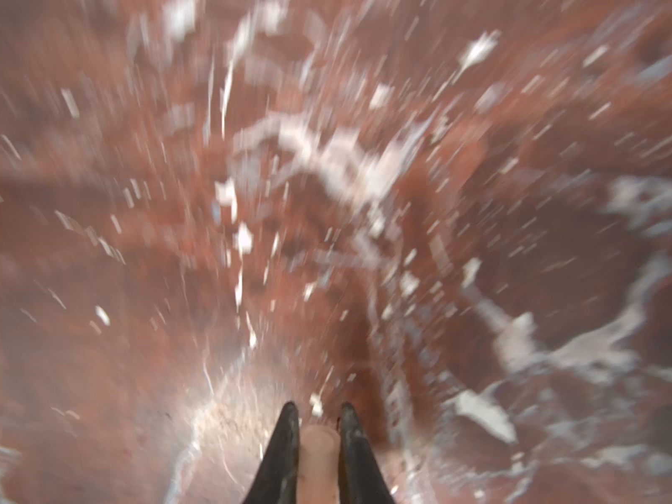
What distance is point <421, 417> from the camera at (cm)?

approx. 12.8 centimeters

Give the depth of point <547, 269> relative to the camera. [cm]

approx. 13.3 centimeters

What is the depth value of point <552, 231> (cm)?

approx. 13.4 centimeters

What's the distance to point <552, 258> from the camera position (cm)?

approx. 13.3 centimeters

